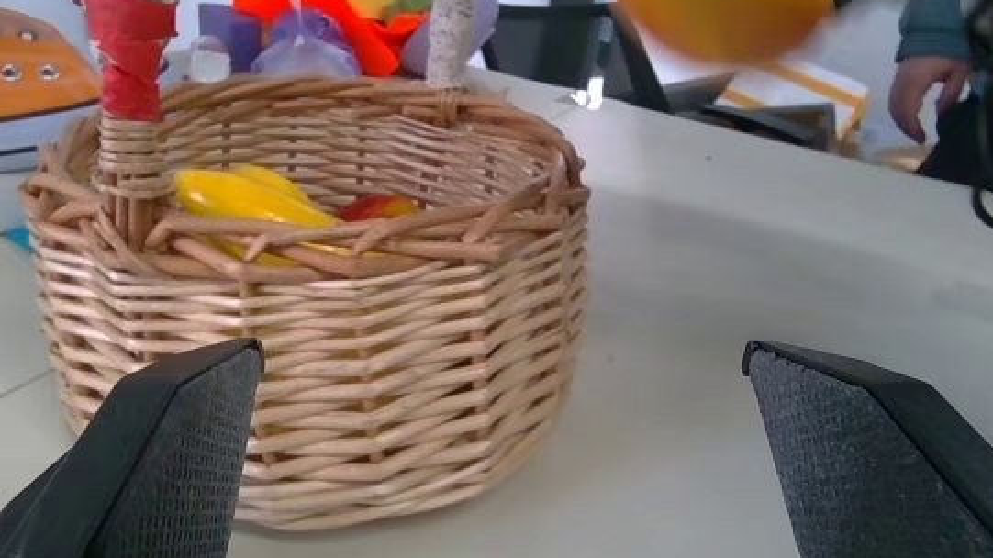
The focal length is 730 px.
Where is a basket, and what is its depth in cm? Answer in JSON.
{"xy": [417, 333], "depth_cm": 20.0}
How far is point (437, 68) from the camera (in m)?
0.330
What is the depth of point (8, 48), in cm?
40.1
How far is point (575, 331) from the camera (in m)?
0.253
